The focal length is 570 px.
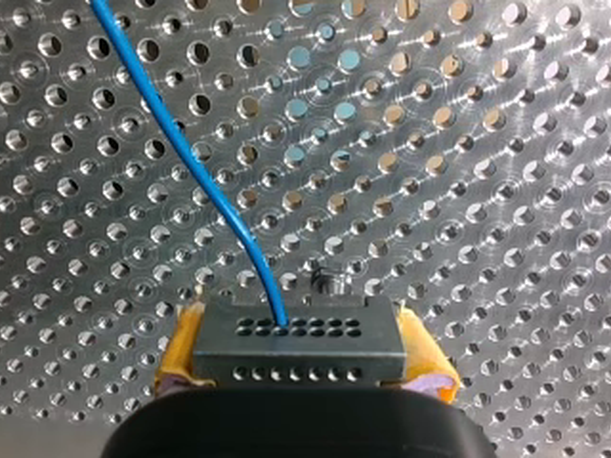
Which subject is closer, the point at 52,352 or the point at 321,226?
the point at 321,226

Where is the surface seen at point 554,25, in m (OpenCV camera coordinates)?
(0.094, -0.077, 0.223)

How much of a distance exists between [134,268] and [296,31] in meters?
0.130

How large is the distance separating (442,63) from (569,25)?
48 millimetres

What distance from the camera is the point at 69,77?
237mm

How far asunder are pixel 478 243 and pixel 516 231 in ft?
0.055

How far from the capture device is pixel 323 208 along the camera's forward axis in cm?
25.5

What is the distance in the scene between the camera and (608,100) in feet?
0.763

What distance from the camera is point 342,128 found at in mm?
241

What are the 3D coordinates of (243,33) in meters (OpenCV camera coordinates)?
(-0.024, -0.077, 0.228)

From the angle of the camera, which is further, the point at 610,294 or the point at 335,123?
the point at 610,294

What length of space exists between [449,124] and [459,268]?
66 mm

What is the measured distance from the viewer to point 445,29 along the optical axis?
0.225 metres

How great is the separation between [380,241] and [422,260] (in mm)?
21

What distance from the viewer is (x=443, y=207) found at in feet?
0.828

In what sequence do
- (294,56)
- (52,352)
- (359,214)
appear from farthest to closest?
(52,352) > (359,214) > (294,56)

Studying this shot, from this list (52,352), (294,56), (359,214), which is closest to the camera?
(294,56)

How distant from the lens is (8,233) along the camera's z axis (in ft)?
0.872

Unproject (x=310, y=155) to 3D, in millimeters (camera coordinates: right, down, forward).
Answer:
(2, -31, 246)

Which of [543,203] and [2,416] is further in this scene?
[2,416]

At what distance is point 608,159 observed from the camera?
24.2 cm

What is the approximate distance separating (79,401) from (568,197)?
0.857ft

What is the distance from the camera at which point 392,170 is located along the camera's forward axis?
0.810 feet
